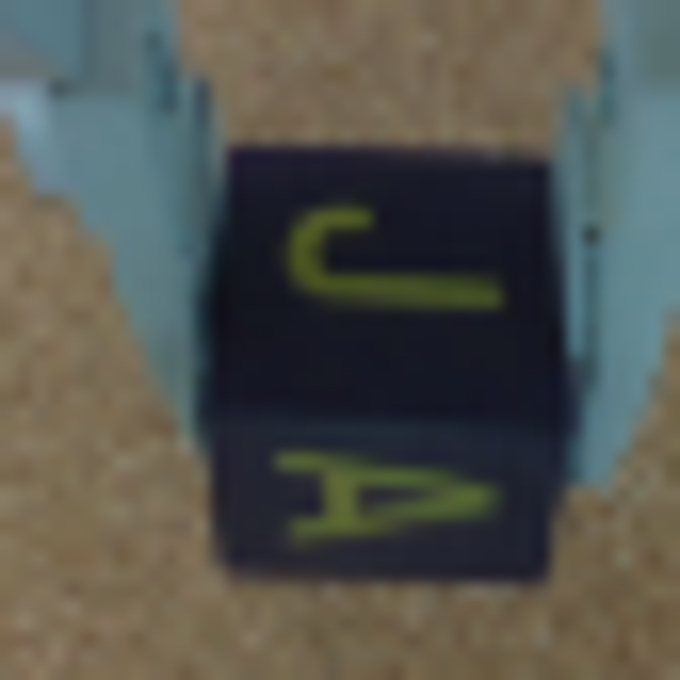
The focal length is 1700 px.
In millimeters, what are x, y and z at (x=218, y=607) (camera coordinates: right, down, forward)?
(-31, 68, 437)

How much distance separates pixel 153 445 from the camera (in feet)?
1.526

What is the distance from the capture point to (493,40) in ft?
1.745

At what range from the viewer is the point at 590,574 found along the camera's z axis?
1.412 ft

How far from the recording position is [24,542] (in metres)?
0.453

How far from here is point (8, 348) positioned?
19.19 inches

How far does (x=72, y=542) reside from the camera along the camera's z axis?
451 mm

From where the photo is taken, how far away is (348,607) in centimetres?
43.3

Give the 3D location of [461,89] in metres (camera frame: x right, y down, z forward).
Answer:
(0.037, -0.077, 0.523)

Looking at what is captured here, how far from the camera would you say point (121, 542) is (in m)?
0.450

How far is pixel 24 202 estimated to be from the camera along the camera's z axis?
0.516 meters

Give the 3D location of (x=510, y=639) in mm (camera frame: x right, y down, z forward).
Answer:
(43, 75, 424)
